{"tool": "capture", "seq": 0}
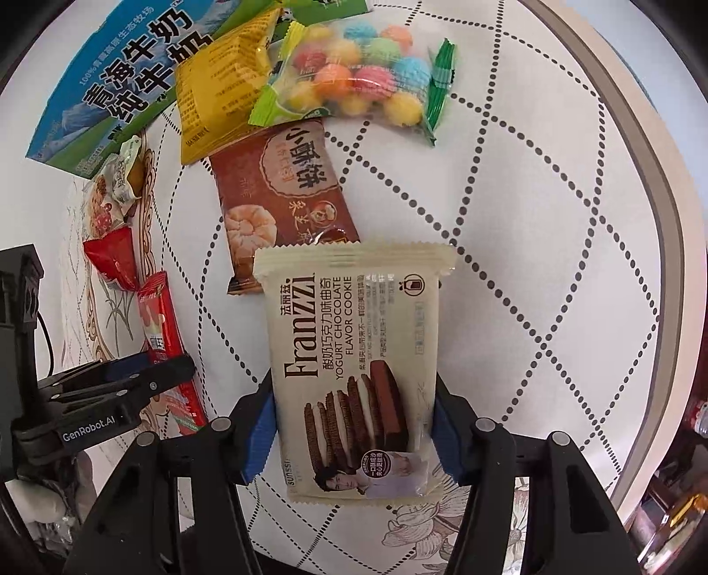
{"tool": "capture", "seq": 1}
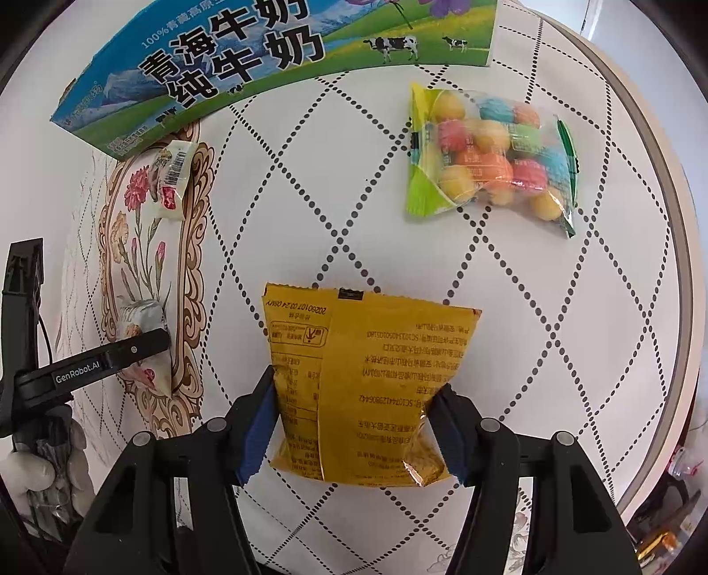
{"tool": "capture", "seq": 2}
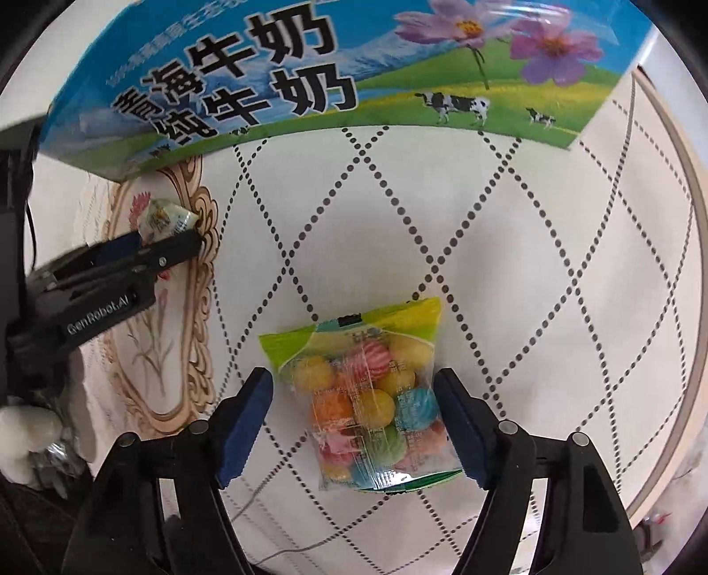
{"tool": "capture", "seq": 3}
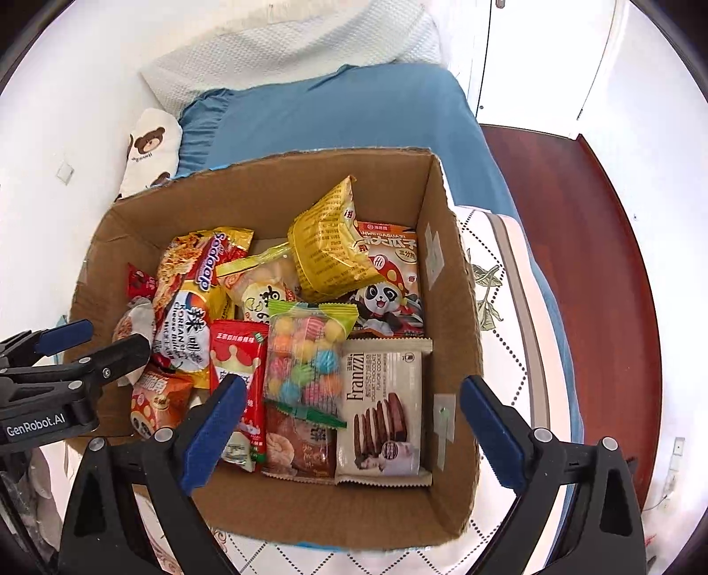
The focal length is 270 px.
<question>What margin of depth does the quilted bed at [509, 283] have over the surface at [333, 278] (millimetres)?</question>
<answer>Approx. 40 millimetres</answer>
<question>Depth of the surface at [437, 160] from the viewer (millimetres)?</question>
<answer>Approx. 171 millimetres</answer>
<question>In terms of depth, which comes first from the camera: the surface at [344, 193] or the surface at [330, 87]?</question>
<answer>The surface at [344, 193]</answer>
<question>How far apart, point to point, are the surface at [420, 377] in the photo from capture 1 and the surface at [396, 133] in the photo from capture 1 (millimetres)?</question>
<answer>Approx. 120 millimetres</answer>
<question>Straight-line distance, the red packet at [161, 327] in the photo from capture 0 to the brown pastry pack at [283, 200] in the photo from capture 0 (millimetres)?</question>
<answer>Approx. 124 millimetres</answer>
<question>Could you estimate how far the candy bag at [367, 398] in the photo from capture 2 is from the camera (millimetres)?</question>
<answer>Approx. 97 millimetres</answer>
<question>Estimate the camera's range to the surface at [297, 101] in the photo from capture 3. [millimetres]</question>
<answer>Approx. 893 millimetres</answer>
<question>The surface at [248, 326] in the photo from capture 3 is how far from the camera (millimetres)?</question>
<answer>Approx. 212 millimetres</answer>
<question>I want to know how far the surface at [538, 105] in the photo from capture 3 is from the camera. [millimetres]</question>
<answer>Approx. 1050 millimetres</answer>
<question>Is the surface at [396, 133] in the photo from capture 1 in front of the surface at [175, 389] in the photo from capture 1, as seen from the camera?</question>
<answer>Yes</answer>
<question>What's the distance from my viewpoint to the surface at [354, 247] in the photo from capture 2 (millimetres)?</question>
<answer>Approx. 106 millimetres</answer>
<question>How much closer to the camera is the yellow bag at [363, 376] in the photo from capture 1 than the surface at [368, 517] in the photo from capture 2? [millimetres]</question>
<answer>26 millimetres</answer>
